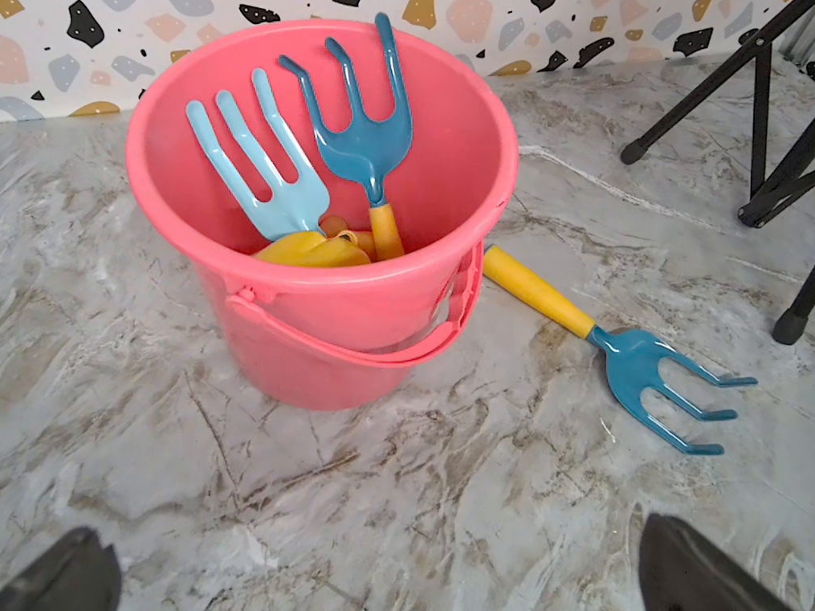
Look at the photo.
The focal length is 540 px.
Gripper stays still; the bucket at (326, 332) moves. Left or right in the image to align?

right

Imagine sliding the bucket at (326, 332) to where the fork at (364, 152) is: how far left/right, up/down and forward/back does it go, by the camera's axes? (Unit: cm)

right by 1.6cm / up by 10.1cm / forward by 10.7cm

